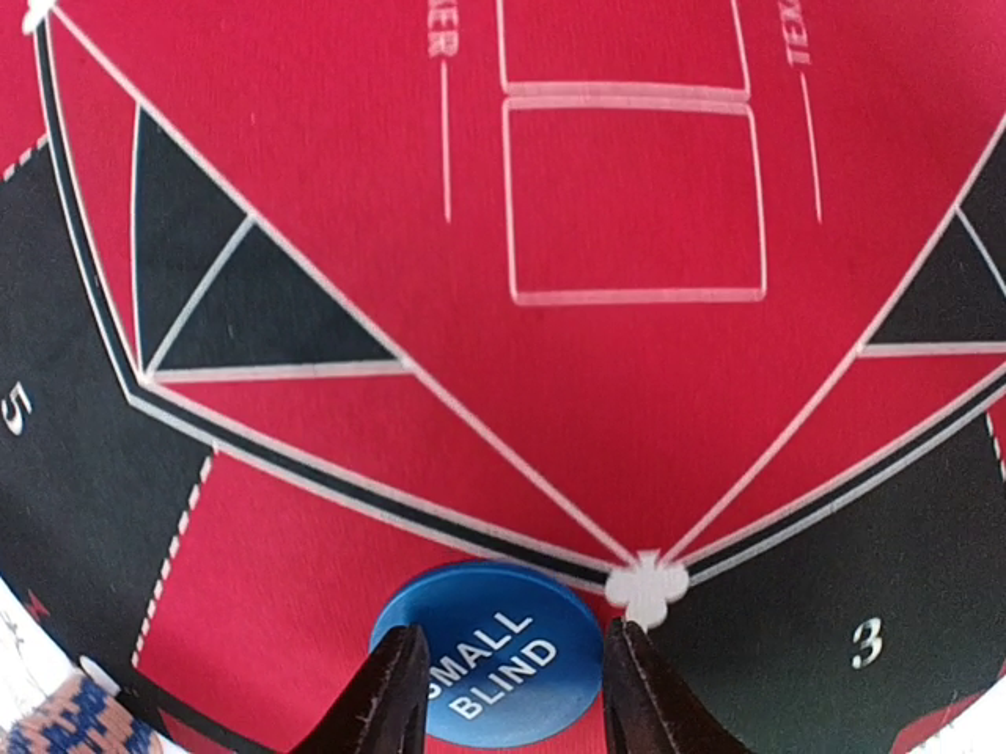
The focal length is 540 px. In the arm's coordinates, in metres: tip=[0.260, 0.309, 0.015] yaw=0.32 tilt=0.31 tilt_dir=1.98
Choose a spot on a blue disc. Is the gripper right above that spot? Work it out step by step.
Blue disc: at (491, 660)
Going straight down, the gripper lands at: (513, 642)
Gap right in the image ≈ -0.004 m
Gap up in the image ≈ -0.004 m
Image right, in the arm's axes = (cos(yaw), sin(yaw)) = (cos(0.32), sin(0.32)) = (0.949, 0.315)
Image up, in the arm's axes = (-sin(yaw), cos(yaw)) = (-0.315, 0.949)
Move = gap right × image right + gap up × image up = -0.004 × (0.949, 0.315) + (-0.004) × (-0.315, 0.949) = (-0.003, -0.005) m
New position = tip + move = (0.260, 0.309) + (-0.003, -0.005) = (0.257, 0.304) m
Distance to move = √((-0.003)² + (-0.005)²) = 0.006 m
Lined up (within 0.02 m)? 0.006 < 0.02, so yes
